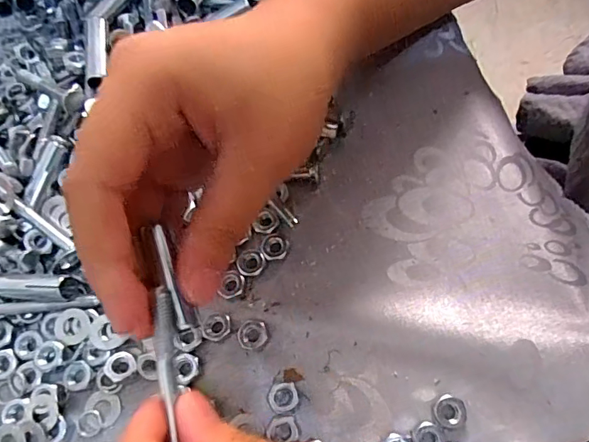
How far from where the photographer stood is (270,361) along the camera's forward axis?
0.20 metres

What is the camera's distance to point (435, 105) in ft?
0.82

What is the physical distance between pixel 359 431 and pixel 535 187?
0.488 ft

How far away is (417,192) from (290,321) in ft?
0.30

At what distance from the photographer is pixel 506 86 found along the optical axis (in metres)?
1.18

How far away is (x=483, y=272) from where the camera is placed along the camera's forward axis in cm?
20.8

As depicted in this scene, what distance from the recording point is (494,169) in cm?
23.1

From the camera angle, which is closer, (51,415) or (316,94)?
(316,94)

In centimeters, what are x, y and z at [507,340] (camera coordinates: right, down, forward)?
(9.3, 5.2, 19.1)

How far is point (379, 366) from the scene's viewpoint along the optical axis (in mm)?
197

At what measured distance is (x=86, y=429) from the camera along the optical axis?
0.20 m

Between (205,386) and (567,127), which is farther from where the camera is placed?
(567,127)

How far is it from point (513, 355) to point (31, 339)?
219 millimetres

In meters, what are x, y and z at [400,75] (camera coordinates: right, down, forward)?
(0.060, -0.081, 0.263)

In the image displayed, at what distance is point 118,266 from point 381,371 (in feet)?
0.39

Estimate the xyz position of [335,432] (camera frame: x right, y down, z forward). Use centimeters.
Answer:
(1.7, 9.0, 18.8)

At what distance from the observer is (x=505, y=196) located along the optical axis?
224 mm

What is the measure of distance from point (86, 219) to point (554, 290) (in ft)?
0.63

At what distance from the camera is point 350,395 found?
19.4 cm

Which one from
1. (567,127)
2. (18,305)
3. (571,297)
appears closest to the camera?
(571,297)

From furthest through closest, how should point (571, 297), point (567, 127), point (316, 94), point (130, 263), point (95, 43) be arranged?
point (567, 127), point (95, 43), point (571, 297), point (316, 94), point (130, 263)

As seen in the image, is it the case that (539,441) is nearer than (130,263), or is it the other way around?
(130,263)

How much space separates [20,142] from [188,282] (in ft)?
0.51
